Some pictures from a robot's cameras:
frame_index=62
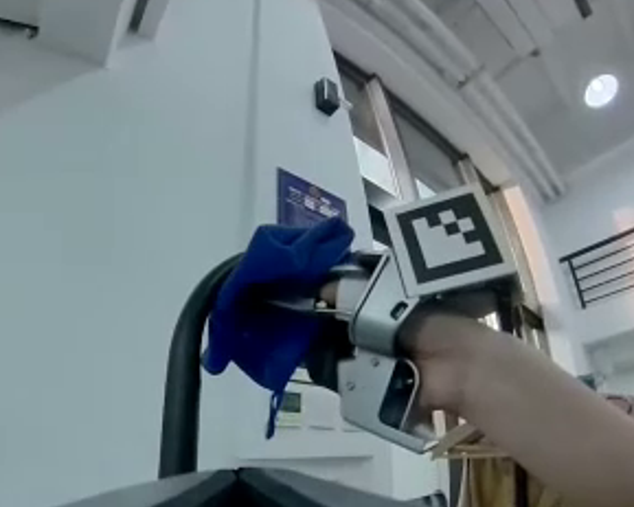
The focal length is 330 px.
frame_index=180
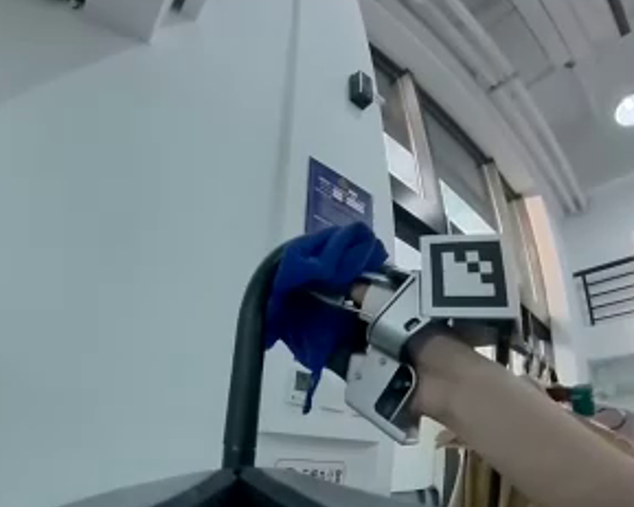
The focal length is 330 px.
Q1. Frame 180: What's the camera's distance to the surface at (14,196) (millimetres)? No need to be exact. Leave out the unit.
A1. 510

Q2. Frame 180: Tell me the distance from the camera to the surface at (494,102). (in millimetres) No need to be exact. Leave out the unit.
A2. 3589

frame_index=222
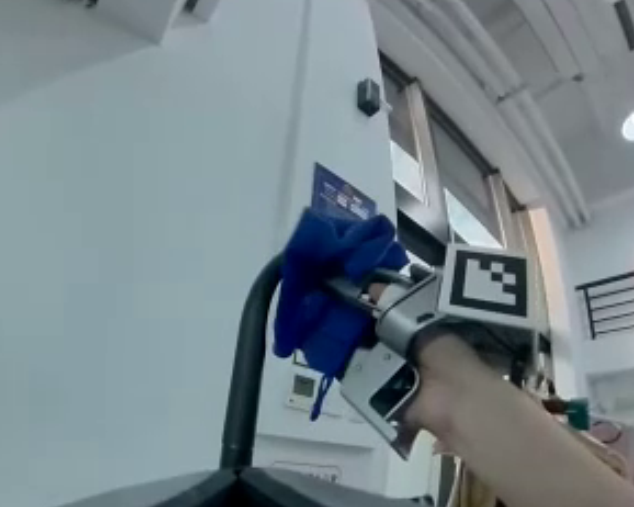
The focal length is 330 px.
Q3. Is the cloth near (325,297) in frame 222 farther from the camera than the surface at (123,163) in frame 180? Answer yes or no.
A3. no

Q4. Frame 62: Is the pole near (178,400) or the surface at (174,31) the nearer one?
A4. pole near (178,400)

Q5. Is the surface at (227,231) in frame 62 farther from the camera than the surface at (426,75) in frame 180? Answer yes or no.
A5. no

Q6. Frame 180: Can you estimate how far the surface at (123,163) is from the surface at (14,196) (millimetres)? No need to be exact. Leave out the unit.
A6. 264

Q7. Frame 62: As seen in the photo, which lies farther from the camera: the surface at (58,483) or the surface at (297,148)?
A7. surface at (297,148)

